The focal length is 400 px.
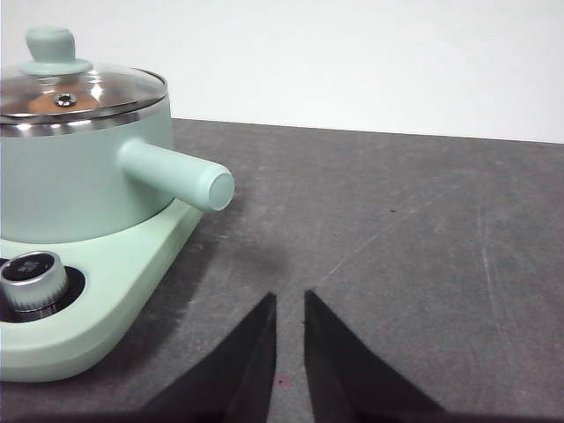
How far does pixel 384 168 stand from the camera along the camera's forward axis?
0.572m

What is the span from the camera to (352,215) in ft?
1.471

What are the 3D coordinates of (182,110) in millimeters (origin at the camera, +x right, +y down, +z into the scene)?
(-200, -188, 750)

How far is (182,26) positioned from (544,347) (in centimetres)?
67.4

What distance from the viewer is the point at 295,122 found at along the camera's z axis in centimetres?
73.4

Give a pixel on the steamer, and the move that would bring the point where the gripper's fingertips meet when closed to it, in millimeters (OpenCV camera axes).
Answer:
(70,175), offset (-146, -53, 142)

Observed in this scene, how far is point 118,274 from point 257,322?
188mm

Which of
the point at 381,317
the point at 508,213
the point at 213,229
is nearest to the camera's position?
the point at 381,317

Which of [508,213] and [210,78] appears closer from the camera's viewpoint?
[508,213]

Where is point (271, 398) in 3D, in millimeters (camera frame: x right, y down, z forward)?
(-11, 116, 246)

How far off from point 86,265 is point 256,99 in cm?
52.2

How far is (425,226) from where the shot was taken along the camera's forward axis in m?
0.433

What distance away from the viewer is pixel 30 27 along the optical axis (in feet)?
2.319

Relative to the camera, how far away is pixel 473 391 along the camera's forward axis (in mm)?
256

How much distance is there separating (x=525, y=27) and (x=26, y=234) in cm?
70.8

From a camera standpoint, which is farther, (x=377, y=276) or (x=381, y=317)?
(x=377, y=276)

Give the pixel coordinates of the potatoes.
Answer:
(40, 103)

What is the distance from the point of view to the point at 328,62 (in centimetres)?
67.8

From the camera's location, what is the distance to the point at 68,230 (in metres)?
0.282
